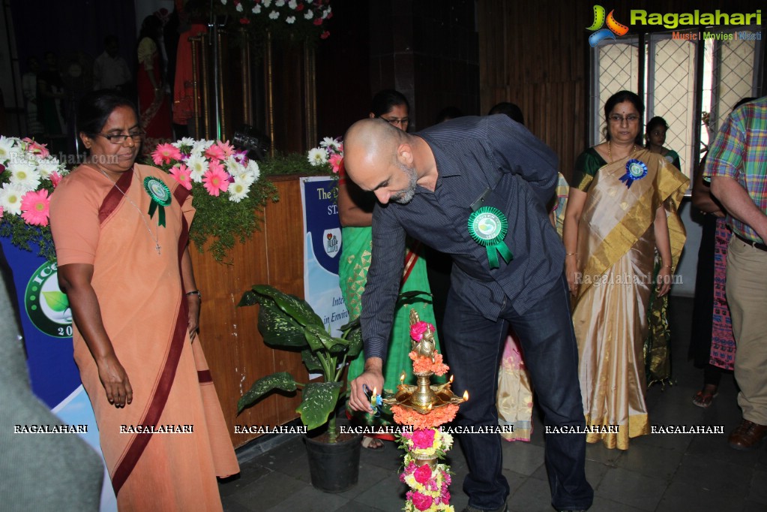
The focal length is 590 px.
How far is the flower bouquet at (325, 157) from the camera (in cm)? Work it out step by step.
Edges: (333, 138), (333, 174)
True size ≈ 22.4 cm
Apparent size = 174 − 138 = 36 px
Distance from the camera = focal length × true size / apparent size = 590 × 22.4 / 36 = 367.1 cm
